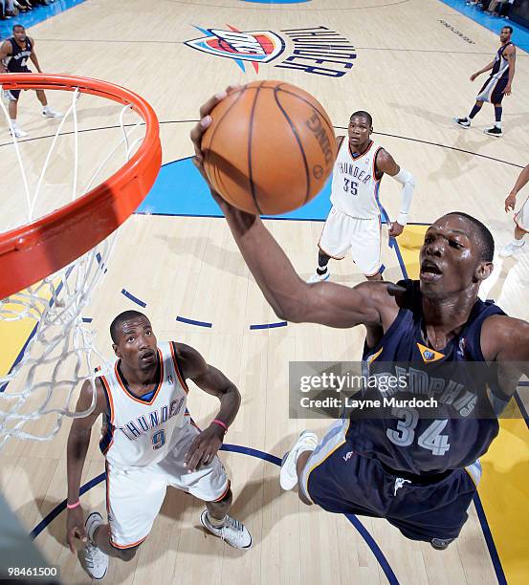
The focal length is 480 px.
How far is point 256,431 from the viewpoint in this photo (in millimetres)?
3287

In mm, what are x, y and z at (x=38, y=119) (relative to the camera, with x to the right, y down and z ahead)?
(-3473, -2656, 7355)

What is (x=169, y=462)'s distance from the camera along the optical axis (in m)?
2.40

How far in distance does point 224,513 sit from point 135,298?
88.6 inches

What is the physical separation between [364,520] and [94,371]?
1.80 metres

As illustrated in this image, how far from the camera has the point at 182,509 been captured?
285cm

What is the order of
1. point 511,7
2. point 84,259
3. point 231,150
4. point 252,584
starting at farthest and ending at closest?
point 511,7
point 252,584
point 84,259
point 231,150

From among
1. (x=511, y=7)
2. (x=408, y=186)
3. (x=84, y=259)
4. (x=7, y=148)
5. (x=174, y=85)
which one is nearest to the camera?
(x=84, y=259)

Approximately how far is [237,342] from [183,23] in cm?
1190

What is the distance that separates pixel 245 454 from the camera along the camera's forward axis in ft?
10.3

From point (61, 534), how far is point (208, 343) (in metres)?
1.69

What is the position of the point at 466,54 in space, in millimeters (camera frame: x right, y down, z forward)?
(4805, -5682, 11383)

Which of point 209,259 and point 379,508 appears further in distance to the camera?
point 209,259

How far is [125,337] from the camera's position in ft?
7.22

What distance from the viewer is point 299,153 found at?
149 cm

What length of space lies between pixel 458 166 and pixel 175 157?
13.0 ft

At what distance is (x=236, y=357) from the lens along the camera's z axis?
3822 mm

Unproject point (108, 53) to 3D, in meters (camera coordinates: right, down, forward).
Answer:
(-3.34, -5.13, 10.24)

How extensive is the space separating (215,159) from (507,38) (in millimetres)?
7979

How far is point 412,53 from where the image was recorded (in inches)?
445

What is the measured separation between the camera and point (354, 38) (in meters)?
12.2

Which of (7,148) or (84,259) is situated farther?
(7,148)

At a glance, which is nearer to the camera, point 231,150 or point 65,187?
point 231,150
